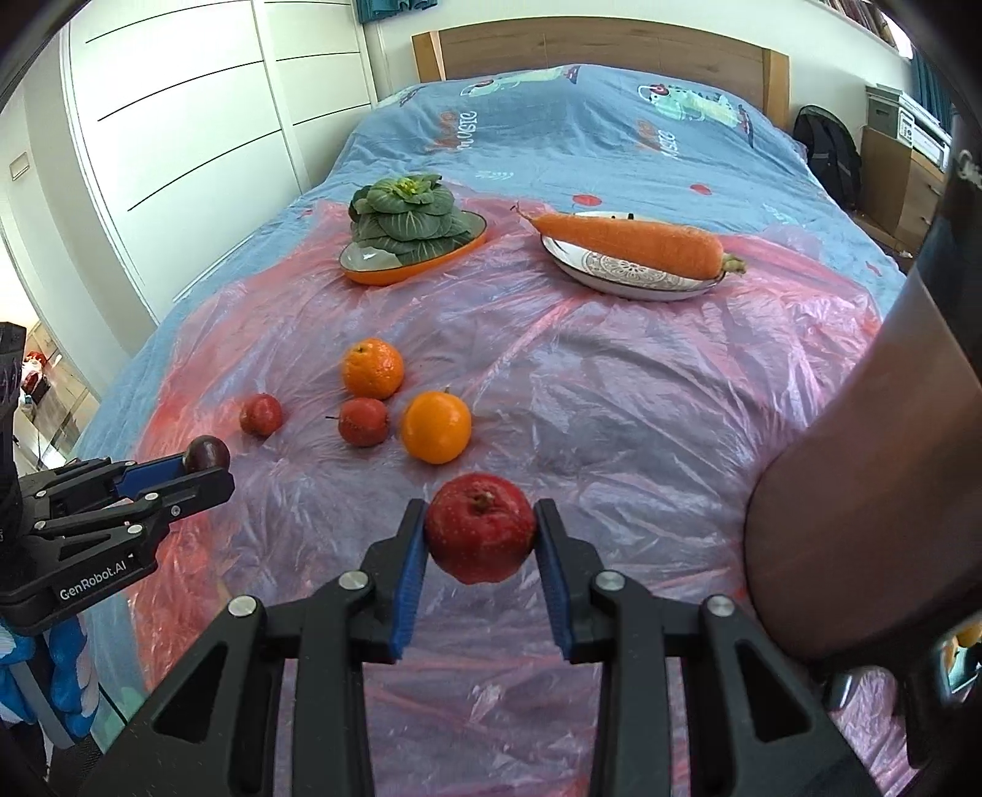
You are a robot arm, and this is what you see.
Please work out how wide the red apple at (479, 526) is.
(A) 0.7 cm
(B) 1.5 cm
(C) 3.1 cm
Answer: (C)
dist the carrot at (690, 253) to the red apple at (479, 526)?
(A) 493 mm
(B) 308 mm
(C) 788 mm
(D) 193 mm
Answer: (B)
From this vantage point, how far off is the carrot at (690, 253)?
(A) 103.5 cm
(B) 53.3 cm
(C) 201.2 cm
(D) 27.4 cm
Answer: (D)
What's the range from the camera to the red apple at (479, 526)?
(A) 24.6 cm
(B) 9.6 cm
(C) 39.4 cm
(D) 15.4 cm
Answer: (B)
